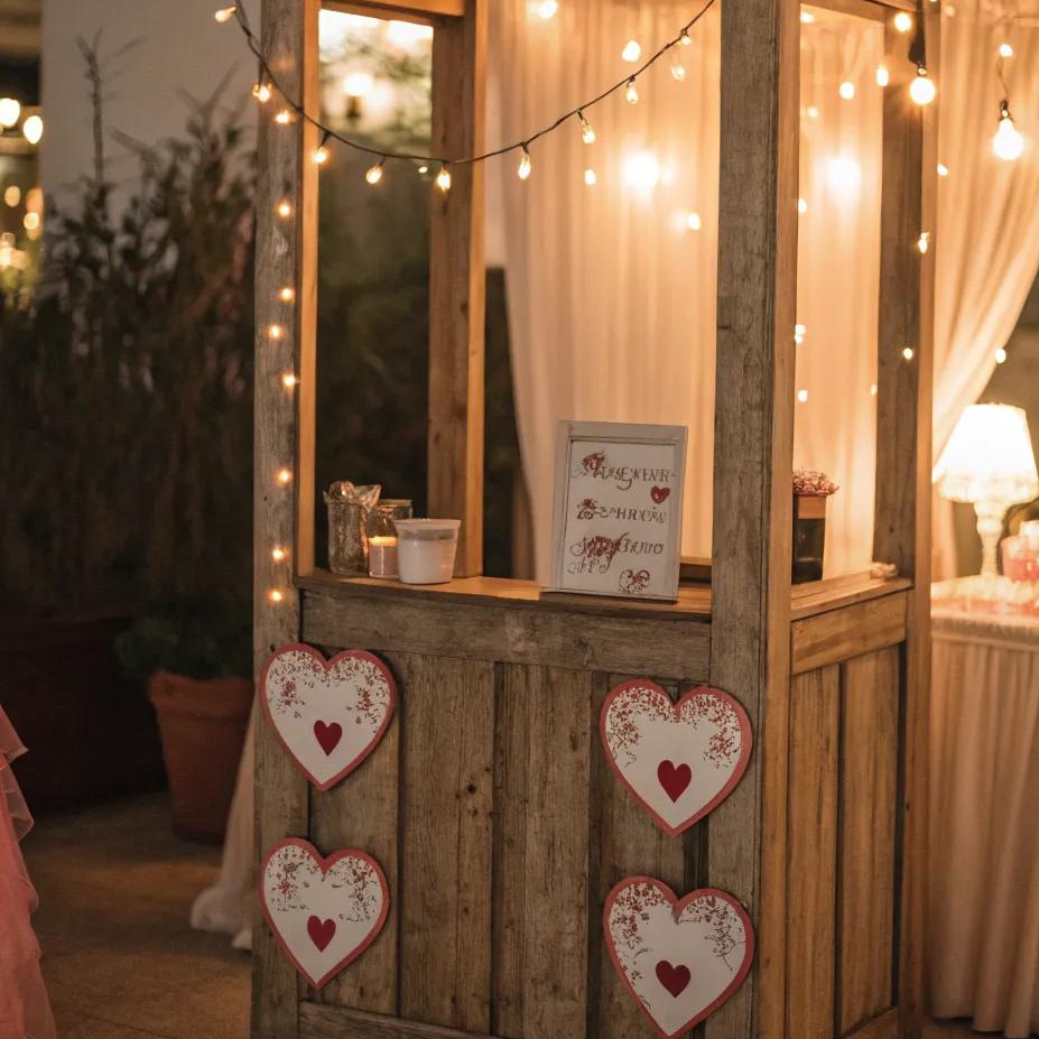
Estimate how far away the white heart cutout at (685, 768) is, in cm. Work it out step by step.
Endpoints: (667, 690), (667, 835)
Actual span ≈ 26.5 cm
Apparent span = 835 − 690 = 145 px
Focal length ≈ 2030 px
Distance = focal length × actual span / apparent span = 2030 × 26.5 / 145 = 371.0 cm
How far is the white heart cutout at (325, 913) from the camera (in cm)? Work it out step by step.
Endpoints: (310, 842), (310, 987)
Actual span ≈ 29.0 cm
Apparent span = 987 − 842 = 145 px
Distance = focal length × actual span / apparent span = 2030 × 29.0 / 145 = 406.0 cm
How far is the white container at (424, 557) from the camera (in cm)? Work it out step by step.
Endpoints: (428, 518), (428, 587)
Actual span ≈ 13.8 cm
Apparent span = 587 − 518 = 69 px
Distance = focal length × actual span / apparent span = 2030 × 13.8 / 69 = 406.0 cm
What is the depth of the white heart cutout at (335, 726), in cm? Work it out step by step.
Endpoints: (318, 649), (318, 789)
Actual span ≈ 28.2 cm
Apparent span = 789 − 649 = 140 px
Distance = focal length × actual span / apparent span = 2030 × 28.2 / 140 = 408.9 cm
